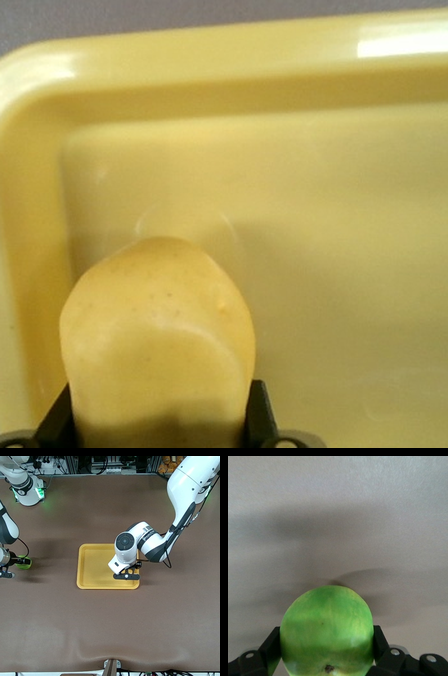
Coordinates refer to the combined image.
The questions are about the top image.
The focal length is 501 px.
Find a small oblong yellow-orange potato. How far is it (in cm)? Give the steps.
Location: (157, 375)
Endpoints: (70, 400), (253, 370)
Size in pixels = √((253 − 70)² + (400 − 370)²) = 185 px
True size ≈ 5.0 cm
Distance = focal length × true size / size in pixels = 501 × 5.0 / 185 = 13.5 cm
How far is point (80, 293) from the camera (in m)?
0.133
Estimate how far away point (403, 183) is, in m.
0.179
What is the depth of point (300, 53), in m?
0.147
